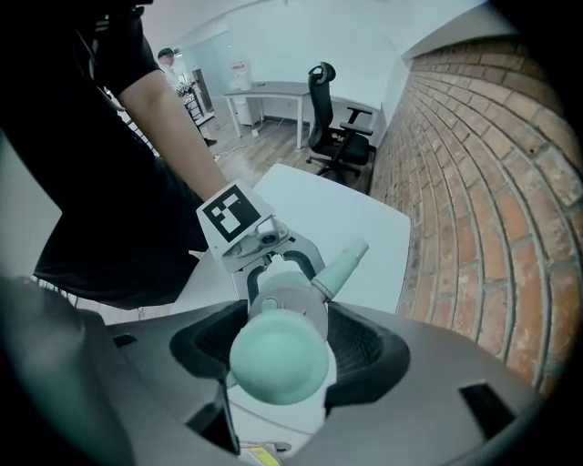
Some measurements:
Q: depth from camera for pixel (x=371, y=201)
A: 460 millimeters.
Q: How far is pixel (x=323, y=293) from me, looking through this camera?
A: 94 millimeters.
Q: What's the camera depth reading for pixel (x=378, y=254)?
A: 379 millimeters.
